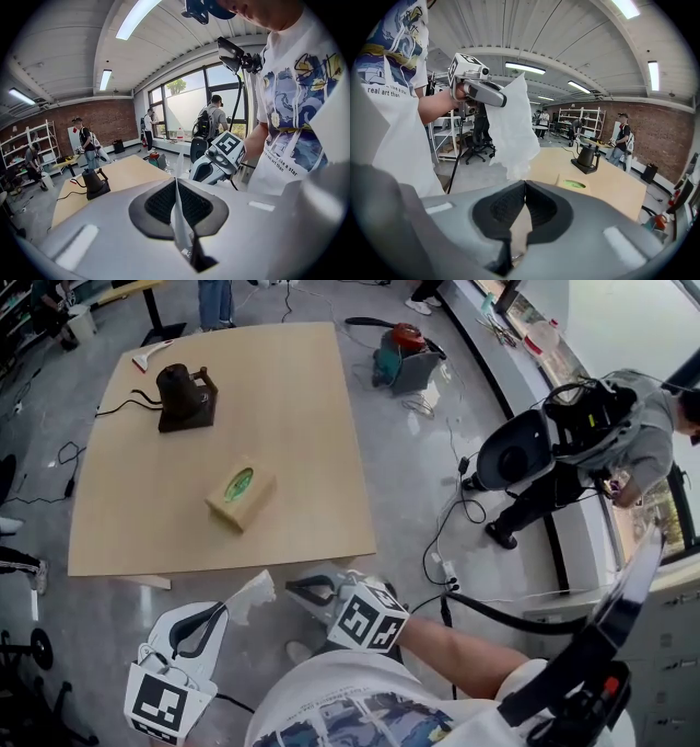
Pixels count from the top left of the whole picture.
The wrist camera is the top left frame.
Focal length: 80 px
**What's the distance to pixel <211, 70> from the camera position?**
1.70m

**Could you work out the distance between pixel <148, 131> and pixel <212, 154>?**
2.99m

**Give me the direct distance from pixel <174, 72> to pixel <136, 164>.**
2.63m

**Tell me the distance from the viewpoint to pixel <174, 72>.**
2.08m

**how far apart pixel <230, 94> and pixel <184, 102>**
1.40m

